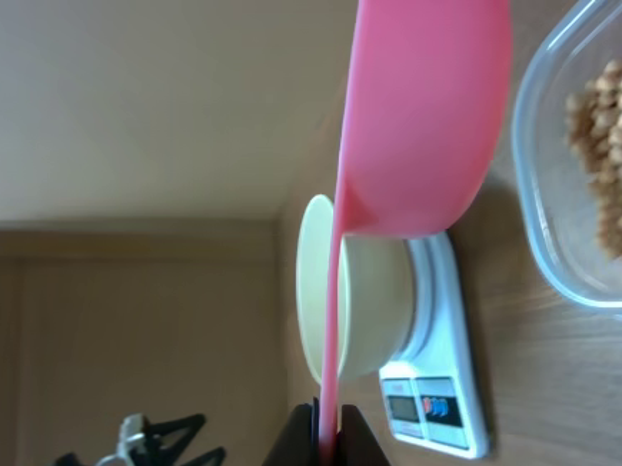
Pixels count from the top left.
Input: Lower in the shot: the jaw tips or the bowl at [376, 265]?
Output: The jaw tips are lower in the shot.
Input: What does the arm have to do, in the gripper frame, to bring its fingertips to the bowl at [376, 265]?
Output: The hand-frame displacement from the fingertips to the bowl at [376, 265] is 35 mm right, 80 mm down and 244 mm forward.
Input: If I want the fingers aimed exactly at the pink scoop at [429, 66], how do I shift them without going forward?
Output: The move is 23 mm right and 67 mm up.
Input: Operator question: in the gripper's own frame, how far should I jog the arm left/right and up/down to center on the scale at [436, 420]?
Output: The alignment correction needed for the scale at [436, 420] in the tool frame is 89 mm right and 214 mm down.
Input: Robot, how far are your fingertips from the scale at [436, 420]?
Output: 322 mm, roughly.
